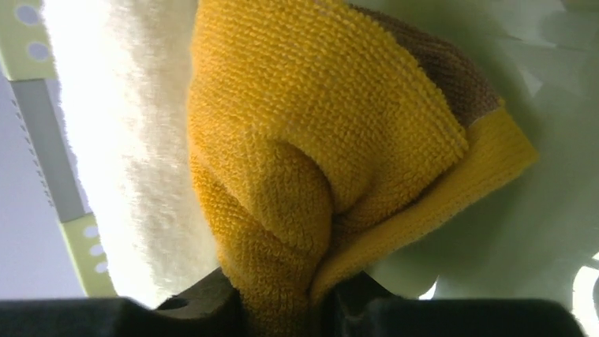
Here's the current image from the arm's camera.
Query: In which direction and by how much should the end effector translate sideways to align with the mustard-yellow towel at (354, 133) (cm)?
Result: right by 1.7
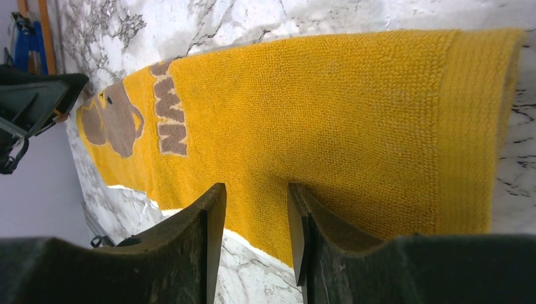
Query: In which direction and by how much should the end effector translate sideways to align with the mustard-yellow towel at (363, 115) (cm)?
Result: right by 4.3
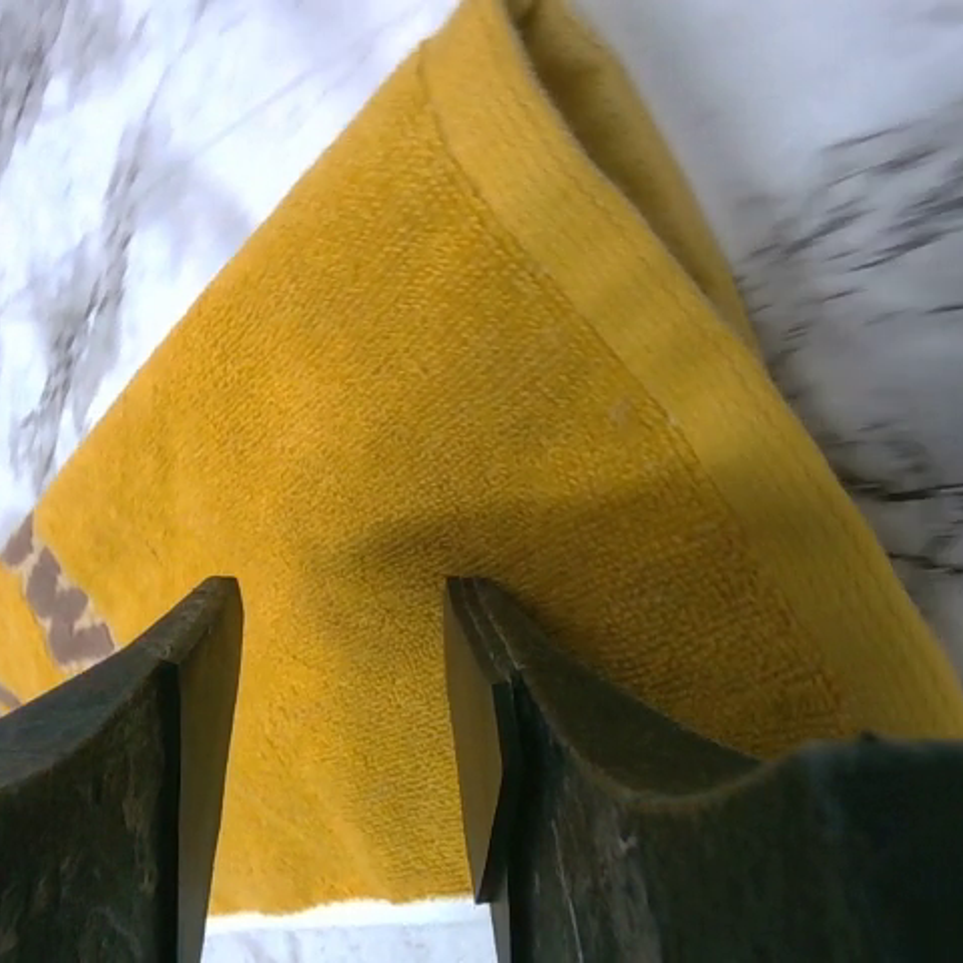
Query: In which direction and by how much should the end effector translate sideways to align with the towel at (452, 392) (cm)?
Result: right by 1.7
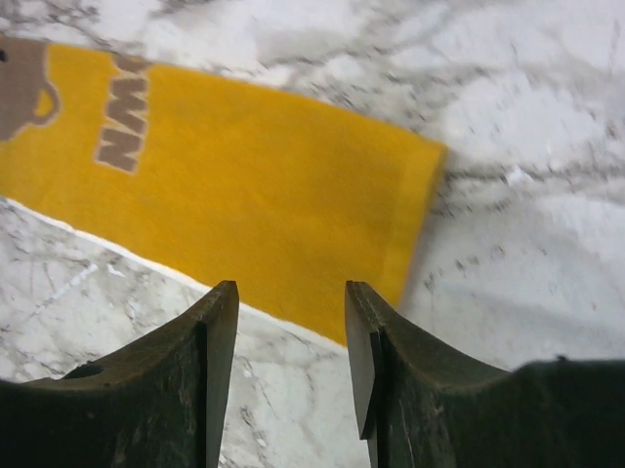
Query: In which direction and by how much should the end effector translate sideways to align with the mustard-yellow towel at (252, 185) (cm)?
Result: left by 2.7
